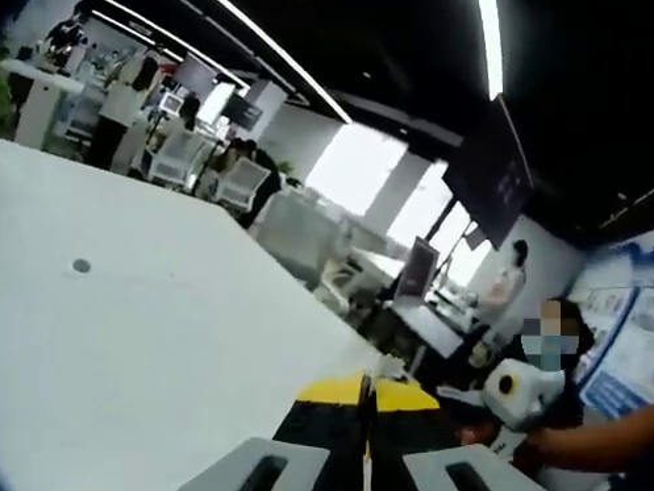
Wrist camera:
Between the spot at pixel column 391, row 296 and the spot at pixel column 366, row 74, the nearer to the camera turns out to be the spot at pixel column 391, row 296.
The spot at pixel column 176, row 435 appears at a camera distance of 9.4 in.
Relative to the camera, the spot at pixel column 590, row 386 sits at a depth of 44.4 in.
